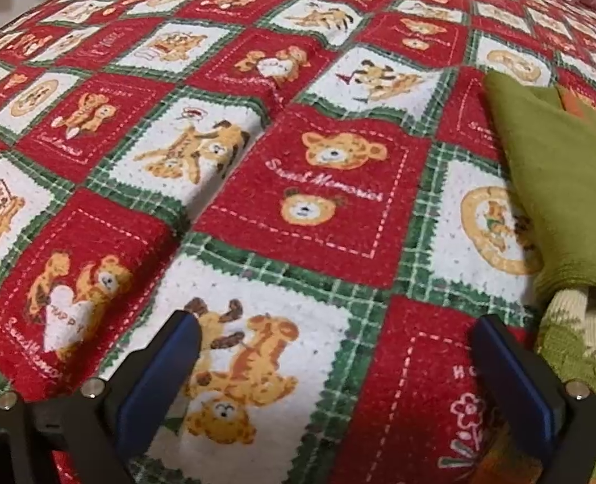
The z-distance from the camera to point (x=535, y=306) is 113mm.
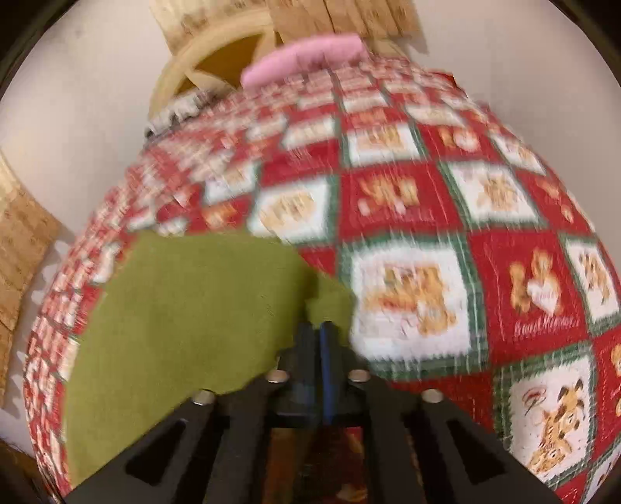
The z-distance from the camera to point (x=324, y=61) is 668mm.
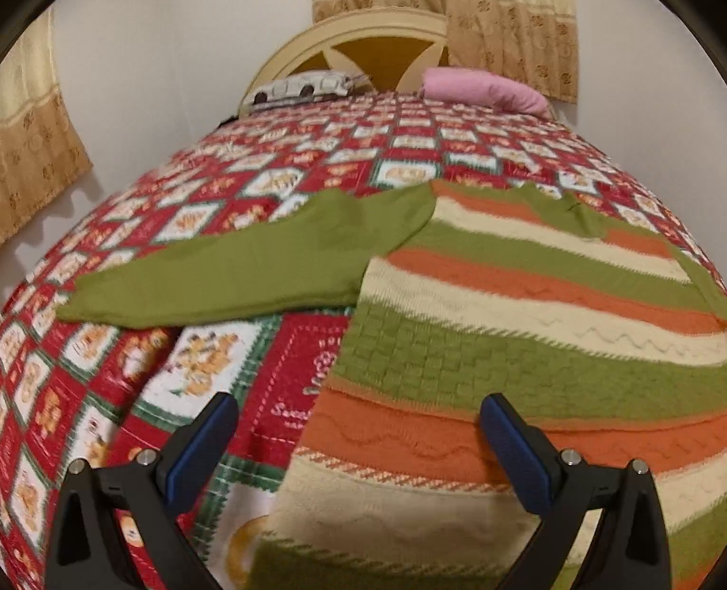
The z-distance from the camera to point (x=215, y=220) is 308mm.
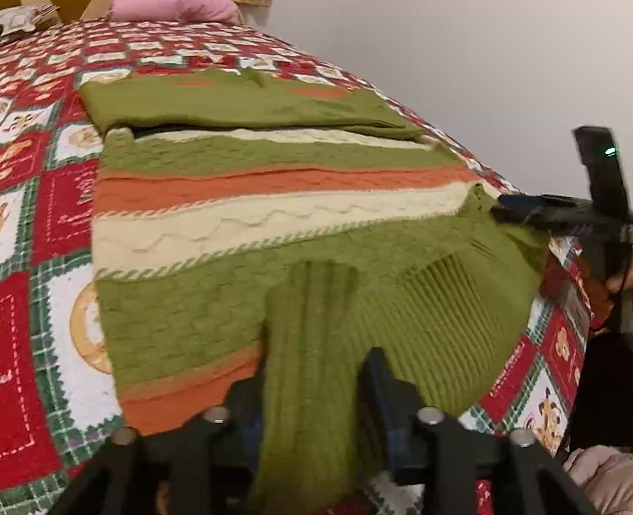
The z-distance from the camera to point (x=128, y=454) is 54mm.
